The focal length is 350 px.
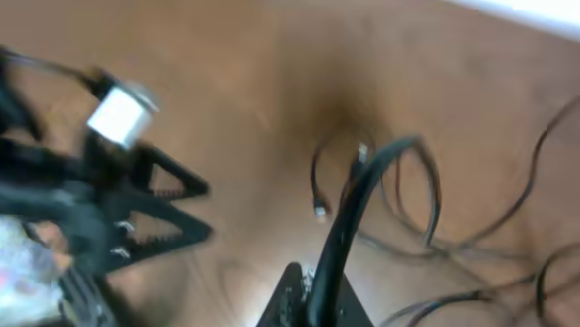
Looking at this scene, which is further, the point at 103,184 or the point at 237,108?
the point at 237,108

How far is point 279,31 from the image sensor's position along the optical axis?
2.195 feet

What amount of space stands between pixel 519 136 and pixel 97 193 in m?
0.486

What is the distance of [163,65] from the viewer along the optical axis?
2.495 feet

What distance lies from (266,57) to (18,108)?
46.1cm

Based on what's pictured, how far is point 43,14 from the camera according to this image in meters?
0.731

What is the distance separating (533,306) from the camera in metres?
0.378

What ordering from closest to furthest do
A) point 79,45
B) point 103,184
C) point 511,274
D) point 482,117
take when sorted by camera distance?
point 103,184
point 511,274
point 482,117
point 79,45

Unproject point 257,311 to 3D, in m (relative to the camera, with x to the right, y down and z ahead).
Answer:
(-0.046, 0.213, 0.498)

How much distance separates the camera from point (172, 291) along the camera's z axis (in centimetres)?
56.3

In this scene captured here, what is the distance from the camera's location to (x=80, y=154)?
11.26 inches

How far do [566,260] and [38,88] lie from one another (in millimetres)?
1002

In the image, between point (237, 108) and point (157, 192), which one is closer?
point (157, 192)

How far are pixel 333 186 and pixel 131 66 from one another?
0.569 meters

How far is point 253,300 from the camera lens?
50.6cm

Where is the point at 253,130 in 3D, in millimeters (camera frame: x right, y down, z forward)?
(-63, -57, 610)

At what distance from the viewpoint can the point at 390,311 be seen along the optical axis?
433mm

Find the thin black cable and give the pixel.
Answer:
(342, 227)
